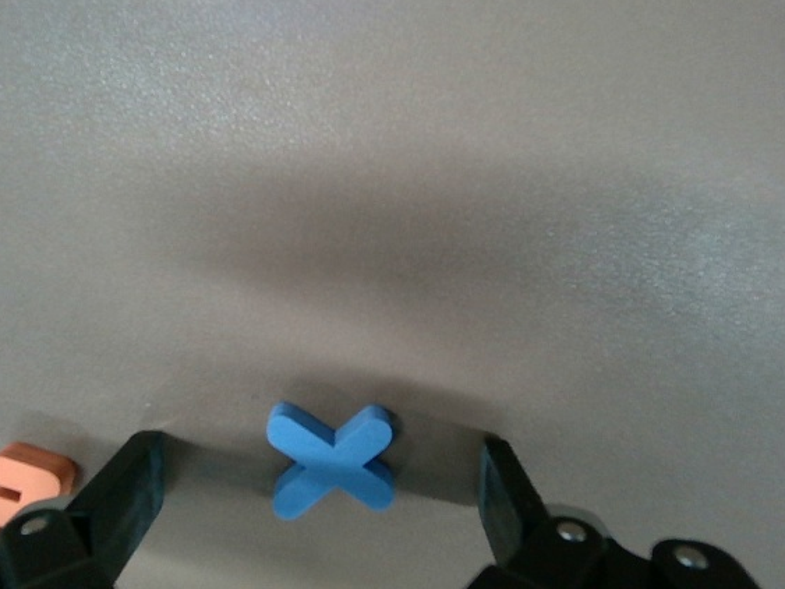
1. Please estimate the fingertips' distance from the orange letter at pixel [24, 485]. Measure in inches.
3.1 in.
